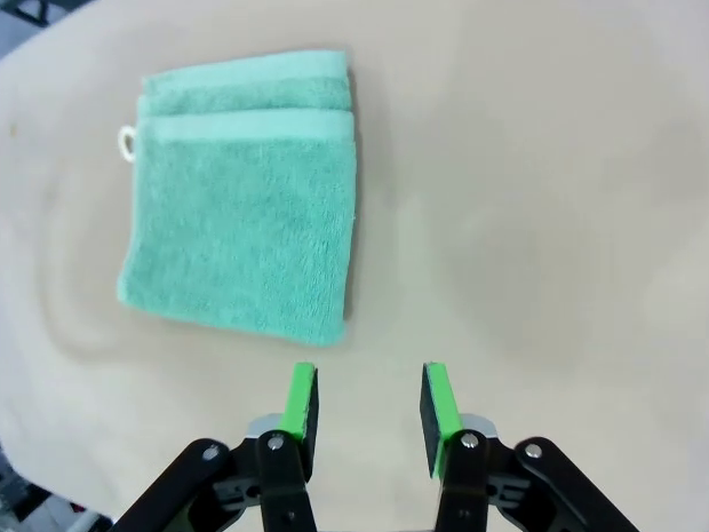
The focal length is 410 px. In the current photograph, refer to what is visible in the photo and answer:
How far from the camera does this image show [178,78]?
280 mm

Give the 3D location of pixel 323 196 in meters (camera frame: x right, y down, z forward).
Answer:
(-0.021, -0.047, 0.275)

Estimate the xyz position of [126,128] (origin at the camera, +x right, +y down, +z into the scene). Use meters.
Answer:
(-0.191, -0.115, 0.298)

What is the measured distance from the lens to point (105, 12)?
0.280 m

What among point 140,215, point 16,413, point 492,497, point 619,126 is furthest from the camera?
point 16,413

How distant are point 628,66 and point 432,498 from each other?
0.370 m

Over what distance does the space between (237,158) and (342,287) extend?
11.9 cm

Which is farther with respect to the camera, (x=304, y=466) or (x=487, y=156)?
(x=487, y=156)

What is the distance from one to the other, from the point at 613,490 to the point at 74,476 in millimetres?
641

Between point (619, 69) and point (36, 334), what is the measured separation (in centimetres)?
61.1

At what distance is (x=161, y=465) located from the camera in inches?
14.62

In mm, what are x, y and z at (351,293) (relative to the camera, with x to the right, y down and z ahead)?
(-2, 19, 289)

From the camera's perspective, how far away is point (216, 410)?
33.6 centimetres

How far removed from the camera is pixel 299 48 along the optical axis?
26.1 centimetres

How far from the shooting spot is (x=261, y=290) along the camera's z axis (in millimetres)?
295

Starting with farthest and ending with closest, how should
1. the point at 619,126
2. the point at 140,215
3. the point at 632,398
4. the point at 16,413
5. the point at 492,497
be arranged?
1. the point at 16,413
2. the point at 140,215
3. the point at 632,398
4. the point at 619,126
5. the point at 492,497

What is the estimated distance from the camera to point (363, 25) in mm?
249

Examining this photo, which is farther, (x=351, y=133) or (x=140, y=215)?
(x=140, y=215)

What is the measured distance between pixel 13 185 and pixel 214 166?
28.1 centimetres

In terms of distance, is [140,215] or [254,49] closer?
[254,49]

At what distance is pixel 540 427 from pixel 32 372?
0.559 metres

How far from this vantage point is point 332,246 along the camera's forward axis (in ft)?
0.918

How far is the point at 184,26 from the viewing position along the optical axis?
0.271 meters
